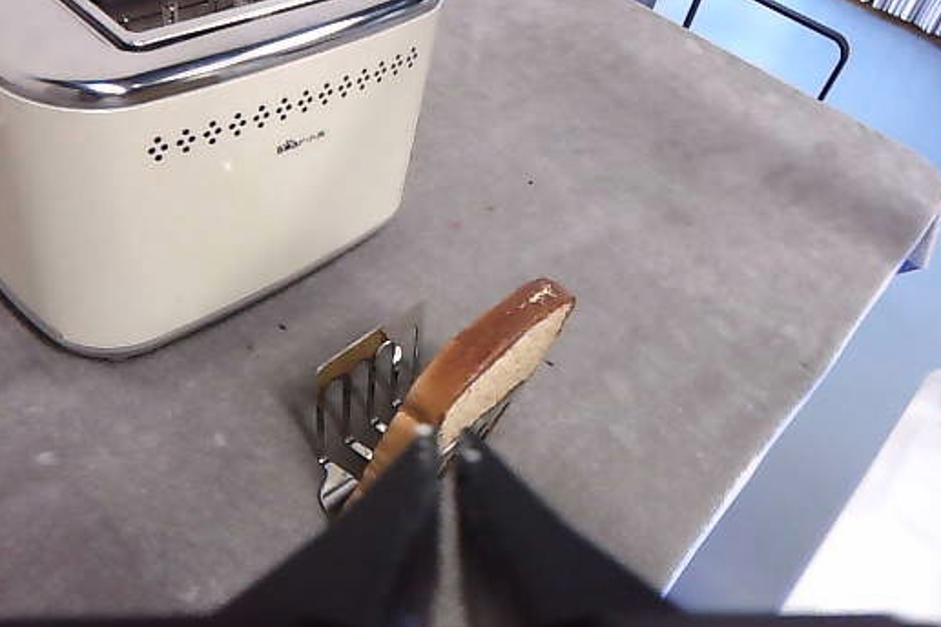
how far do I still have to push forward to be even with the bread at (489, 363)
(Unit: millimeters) ~183 mm
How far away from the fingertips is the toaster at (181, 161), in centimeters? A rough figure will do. ~28 cm
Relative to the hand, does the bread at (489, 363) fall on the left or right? right
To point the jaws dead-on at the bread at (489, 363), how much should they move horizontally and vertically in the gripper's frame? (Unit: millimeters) right by 17 mm / down by 71 mm
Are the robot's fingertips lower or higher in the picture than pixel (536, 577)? higher
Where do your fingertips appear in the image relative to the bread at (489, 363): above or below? below
